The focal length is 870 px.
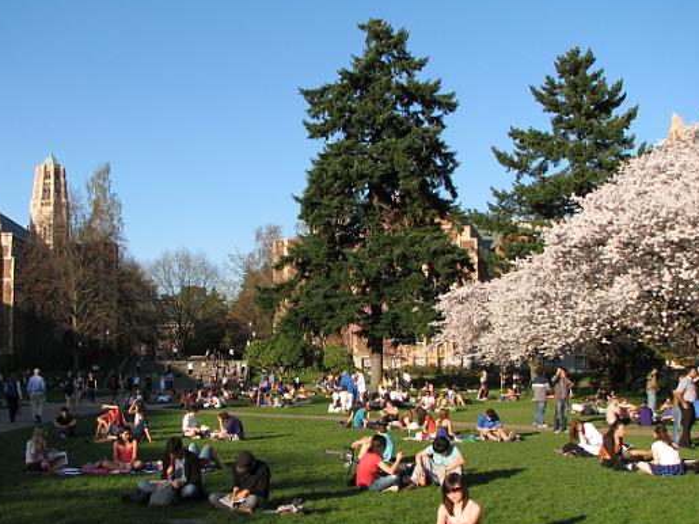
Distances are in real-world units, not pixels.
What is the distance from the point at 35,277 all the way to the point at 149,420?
41.6 m

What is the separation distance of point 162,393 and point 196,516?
117 ft

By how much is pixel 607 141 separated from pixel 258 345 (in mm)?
28816

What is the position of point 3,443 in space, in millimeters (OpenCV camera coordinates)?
(-8892, 4655, 22171)

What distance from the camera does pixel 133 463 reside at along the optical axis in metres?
16.3

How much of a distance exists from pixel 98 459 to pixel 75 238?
5135 cm

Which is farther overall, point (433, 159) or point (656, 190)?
point (433, 159)

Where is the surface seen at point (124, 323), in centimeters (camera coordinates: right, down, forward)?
(-1805, 494, 6944)

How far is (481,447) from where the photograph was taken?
818 inches

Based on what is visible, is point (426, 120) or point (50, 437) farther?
point (426, 120)

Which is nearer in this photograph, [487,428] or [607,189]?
[487,428]

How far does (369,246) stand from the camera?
152 feet

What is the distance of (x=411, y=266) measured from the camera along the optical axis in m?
46.0

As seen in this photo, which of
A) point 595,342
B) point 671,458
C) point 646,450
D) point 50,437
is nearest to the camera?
point 671,458

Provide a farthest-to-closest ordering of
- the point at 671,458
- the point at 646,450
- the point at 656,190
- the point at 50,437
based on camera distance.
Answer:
the point at 656,190, the point at 50,437, the point at 646,450, the point at 671,458

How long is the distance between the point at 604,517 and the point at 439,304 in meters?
35.0

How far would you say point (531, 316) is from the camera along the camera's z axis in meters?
34.8

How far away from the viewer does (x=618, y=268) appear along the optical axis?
29600mm

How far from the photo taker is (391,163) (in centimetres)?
4709

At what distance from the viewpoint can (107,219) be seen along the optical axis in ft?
223

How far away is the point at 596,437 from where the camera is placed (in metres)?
18.8

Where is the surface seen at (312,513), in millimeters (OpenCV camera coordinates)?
(-501, 3437, 11889)

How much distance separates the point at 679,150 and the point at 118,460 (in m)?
24.0
